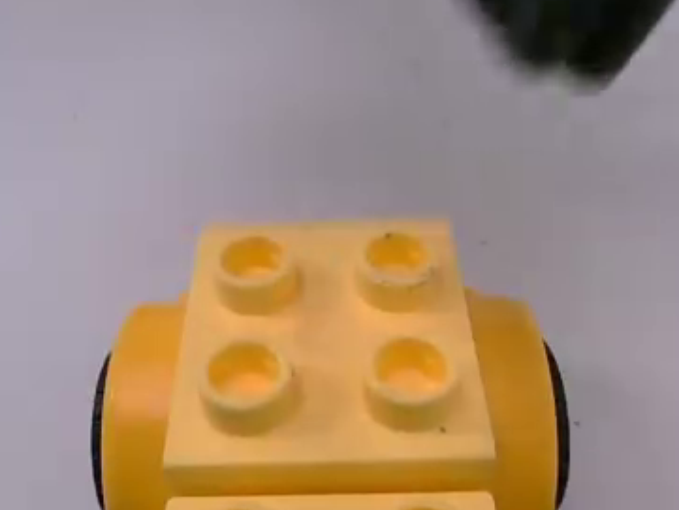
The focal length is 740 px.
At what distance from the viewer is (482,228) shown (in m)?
0.159

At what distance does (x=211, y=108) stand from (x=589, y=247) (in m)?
0.103

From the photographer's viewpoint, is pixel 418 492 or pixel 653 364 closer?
pixel 418 492

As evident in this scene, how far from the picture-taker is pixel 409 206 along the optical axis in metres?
0.166

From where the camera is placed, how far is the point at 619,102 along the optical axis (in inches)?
7.62

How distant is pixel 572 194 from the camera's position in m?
0.167

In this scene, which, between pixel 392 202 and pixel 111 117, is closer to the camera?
pixel 392 202

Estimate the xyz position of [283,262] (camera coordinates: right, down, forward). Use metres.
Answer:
(-0.007, 0.001, 0.086)

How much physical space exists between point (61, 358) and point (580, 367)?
9.5 centimetres

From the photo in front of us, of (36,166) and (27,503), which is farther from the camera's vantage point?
(36,166)

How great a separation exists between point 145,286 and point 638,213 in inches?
4.18

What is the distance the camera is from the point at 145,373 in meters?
0.089

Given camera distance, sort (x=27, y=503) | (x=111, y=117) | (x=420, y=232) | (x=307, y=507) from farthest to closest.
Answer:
(x=111, y=117) > (x=27, y=503) > (x=420, y=232) > (x=307, y=507)

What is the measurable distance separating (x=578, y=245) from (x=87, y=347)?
0.330ft

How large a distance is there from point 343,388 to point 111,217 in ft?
0.346

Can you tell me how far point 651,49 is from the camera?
213mm

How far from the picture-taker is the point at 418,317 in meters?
0.084

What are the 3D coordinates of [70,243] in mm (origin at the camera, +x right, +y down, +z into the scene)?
(-58, -2, 160)

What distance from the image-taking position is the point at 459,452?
7.1 centimetres

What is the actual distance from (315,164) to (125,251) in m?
0.049

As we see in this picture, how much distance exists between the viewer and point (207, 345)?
8.1cm

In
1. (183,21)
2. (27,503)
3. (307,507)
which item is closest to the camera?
(307,507)

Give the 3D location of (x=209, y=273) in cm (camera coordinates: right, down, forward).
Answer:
(-1.5, 0.2, 8.7)
